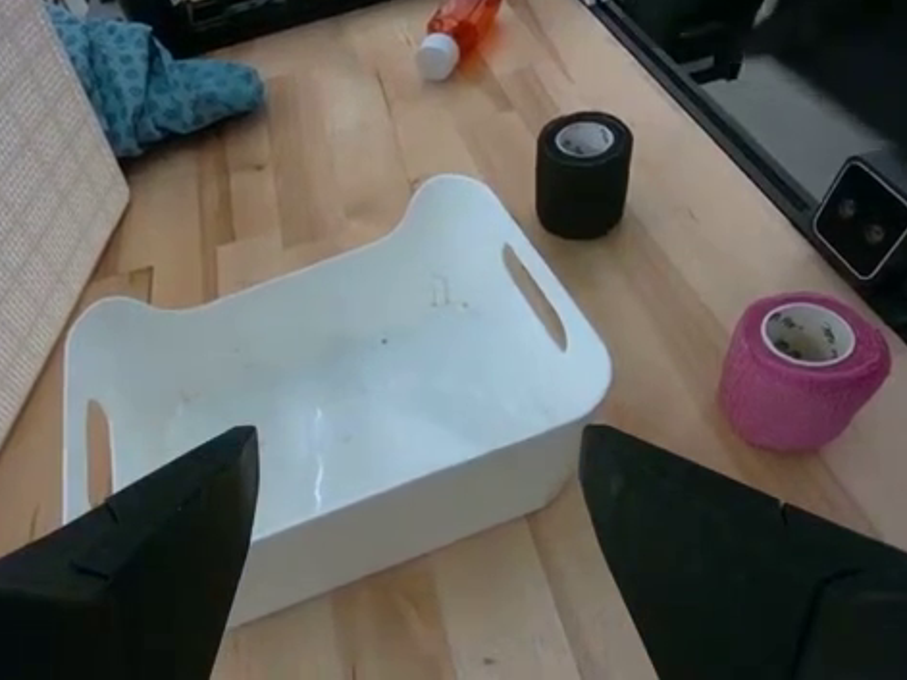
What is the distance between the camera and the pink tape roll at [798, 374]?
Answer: 224 mm
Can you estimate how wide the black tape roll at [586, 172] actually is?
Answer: 47 mm
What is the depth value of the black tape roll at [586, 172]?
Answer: 319 mm
